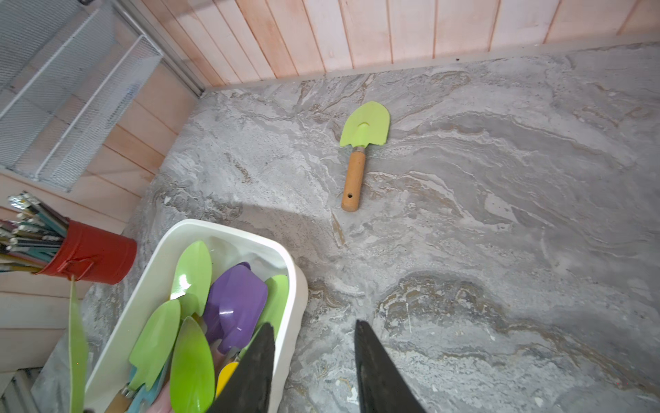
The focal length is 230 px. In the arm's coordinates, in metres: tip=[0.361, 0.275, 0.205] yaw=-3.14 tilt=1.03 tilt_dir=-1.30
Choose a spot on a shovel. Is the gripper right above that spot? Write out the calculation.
Shovel: at (367, 122)
Spot straight below the gripper: (389, 341)
Offset right in the image ≈ 0.010 m, after correcting for the viewing angle (in raw pixels, the point is left of the landing spot)
Offset up in the image ≈ 0.274 m
Image right, in the arm's axes = (cos(yaw), sin(yaw)) = (cos(-3.14), sin(-3.14)) = (-1.000, -0.002)
Image up, in the arm's axes = (-sin(yaw), cos(yaw)) = (0.002, -1.000)
Move = offset right · image right + offset up · image up = 0.010 · (-1.000, -0.002) + 0.274 · (0.002, -1.000) = (-0.009, -0.274) m
Goal = tip + move = (0.361, 0.275) + (-0.009, -0.274) = (0.352, 0.001) m
Distance to move = √((-0.009)² + (-0.274)²) = 0.274 m
Lined up (within 0.02 m)? 0.274 ≥ 0.02, so no
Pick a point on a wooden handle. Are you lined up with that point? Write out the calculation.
Wooden handle: at (356, 162)
Spot straight below the gripper: (389, 341)
Offset right in the image ≈ -0.011 m
Offset up in the image ≈ 0.202 m
Image right, in the arm's axes = (cos(yaw), sin(yaw)) = (cos(-3.14), sin(-3.14)) = (-1.000, -0.002)
Image up, in the arm's axes = (-sin(yaw), cos(yaw)) = (0.002, -1.000)
Move = offset right · image right + offset up · image up = -0.011 · (-1.000, -0.002) + 0.202 · (0.002, -1.000) = (0.011, -0.202) m
Goal = tip + move = (0.361, 0.275) + (0.011, -0.202) = (0.372, 0.073) m
Distance to move = √(0.011² + (-0.202)²) = 0.202 m
Lined up (within 0.02 m)? 0.202 ≥ 0.02, so no
